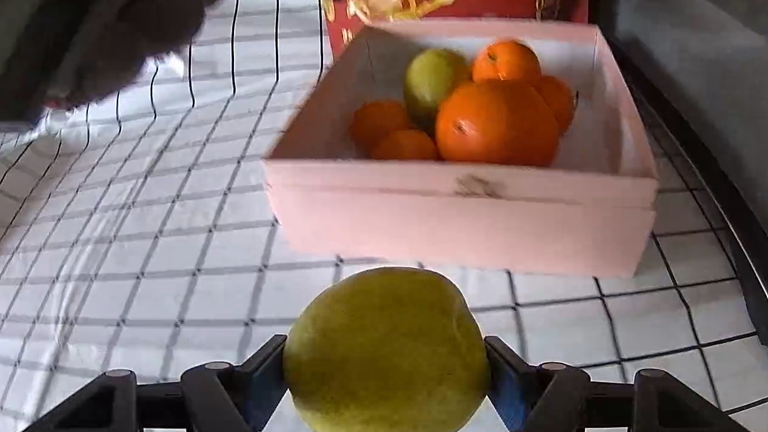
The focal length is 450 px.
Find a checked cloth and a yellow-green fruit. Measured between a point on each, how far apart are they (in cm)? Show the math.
Checked cloth: pixel (106, 252), depth ≈ 29.3 cm
Yellow-green fruit: pixel (387, 359), depth ≈ 10.4 cm
Gap in the image plane ≈ 20.8 cm
Depth gap = 29.3 - 10.4 = 18.9 cm
Distance = sqrt(gap in the image plane^2 + depth gap^2) = sqrt(20.8^2 + 18.9^2) = 28.1 cm
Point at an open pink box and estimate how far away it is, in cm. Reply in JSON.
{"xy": [457, 216], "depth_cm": 22.2}
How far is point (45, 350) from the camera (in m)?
0.234
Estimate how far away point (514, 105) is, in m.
0.227
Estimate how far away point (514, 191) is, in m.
0.203
